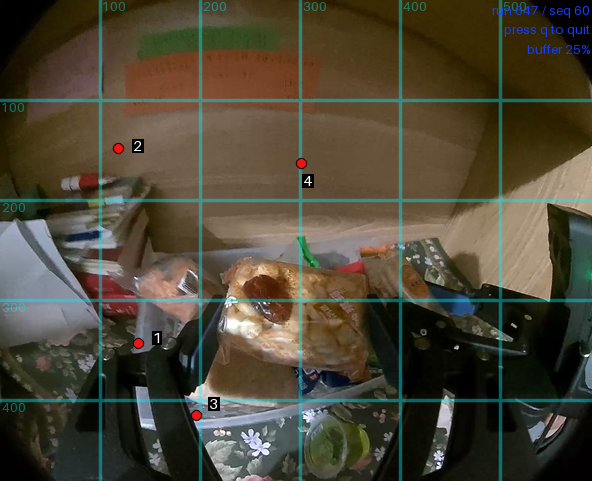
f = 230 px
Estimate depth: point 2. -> About 18.1 centimetres.
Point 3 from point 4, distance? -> Best guess: 27.9 centimetres.
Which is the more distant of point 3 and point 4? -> Point 4 sits farther back.
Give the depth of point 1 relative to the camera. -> Looks like 11.9 centimetres.
